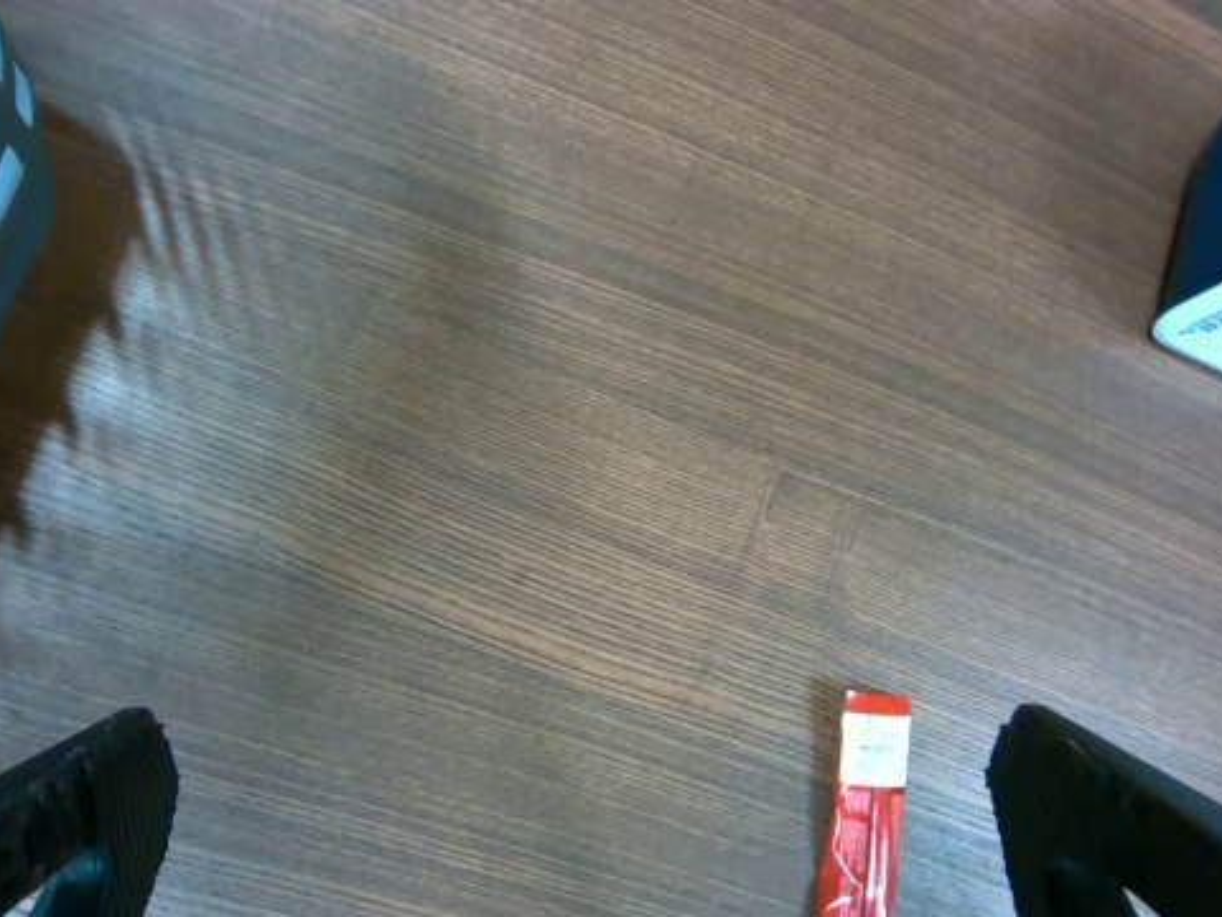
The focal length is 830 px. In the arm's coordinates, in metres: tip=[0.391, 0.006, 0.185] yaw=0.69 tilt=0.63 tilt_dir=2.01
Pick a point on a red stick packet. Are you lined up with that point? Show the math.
Red stick packet: pixel (871, 790)
Spot straight below the gripper: (478, 639)
Offset right in the image ≈ 0.147 m
Offset up in the image ≈ -0.055 m
Image right, in the arm's axes = (cos(yaw), sin(yaw)) = (cos(0.69), sin(0.69)) = (0.771, 0.637)
Image up, in the arm's axes = (-sin(yaw), cos(yaw)) = (-0.637, 0.771)
Move = offset right · image right + offset up · image up = 0.147 · (0.771, 0.637) + (-0.055) · (-0.637, 0.771) = (0.148, 0.051) m
Goal = tip + move = (0.391, 0.006) + (0.148, 0.051) = (0.539, 0.057) m
Length of the move = √(0.148² + 0.051²) = 0.157 m
Lined up (within 0.02 m)? 0.157 ≥ 0.02, so no
